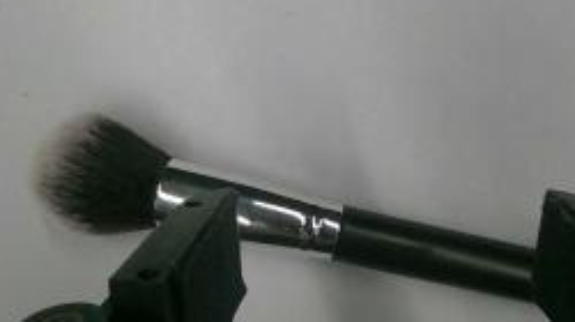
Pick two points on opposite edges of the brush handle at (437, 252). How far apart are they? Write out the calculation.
Physical size ≈ 1.4 cm
Edge pixels: (432, 279), (442, 229)
Size in pixels = sqrt((442 - 432)^2 + (279 - 229)^2) = 51 px
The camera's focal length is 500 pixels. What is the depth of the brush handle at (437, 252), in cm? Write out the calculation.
Depth = focal length * physical size / size in pixels = 500 * 1.4 / 51 = 13.7 cm
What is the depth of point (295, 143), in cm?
15.4
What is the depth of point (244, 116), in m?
0.153
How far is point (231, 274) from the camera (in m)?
0.096
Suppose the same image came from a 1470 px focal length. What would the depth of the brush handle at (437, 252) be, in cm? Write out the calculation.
Depth = focal length * physical size / size in pixels = 1470 * 1.4 / 51 = 40.4 cm
